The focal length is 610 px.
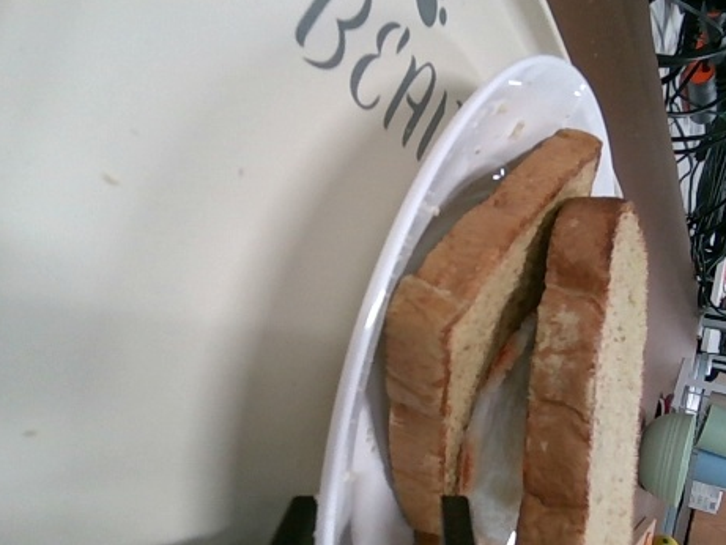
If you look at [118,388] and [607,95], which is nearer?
[118,388]

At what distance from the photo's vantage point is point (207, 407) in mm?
136

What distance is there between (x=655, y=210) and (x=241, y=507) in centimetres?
53.7

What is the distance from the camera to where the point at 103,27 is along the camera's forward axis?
10.6cm

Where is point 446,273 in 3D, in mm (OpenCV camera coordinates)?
(21, 0, 150)

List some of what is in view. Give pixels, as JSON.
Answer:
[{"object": "plate", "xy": [367, 437]}]

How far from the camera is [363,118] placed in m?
0.17

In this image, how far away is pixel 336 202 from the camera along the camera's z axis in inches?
6.39

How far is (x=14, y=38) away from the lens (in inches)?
3.75

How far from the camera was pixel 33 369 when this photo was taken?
0.10m

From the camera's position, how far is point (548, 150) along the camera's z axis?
19.3 cm

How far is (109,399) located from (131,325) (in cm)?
1.4

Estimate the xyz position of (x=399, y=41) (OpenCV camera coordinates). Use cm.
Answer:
(1.1, -6.5, 17.5)

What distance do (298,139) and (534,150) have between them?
0.09m

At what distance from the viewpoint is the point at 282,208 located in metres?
0.15

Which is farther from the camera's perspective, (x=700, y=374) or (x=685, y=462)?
(x=700, y=374)

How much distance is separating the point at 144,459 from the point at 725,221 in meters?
1.10

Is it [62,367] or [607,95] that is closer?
[62,367]
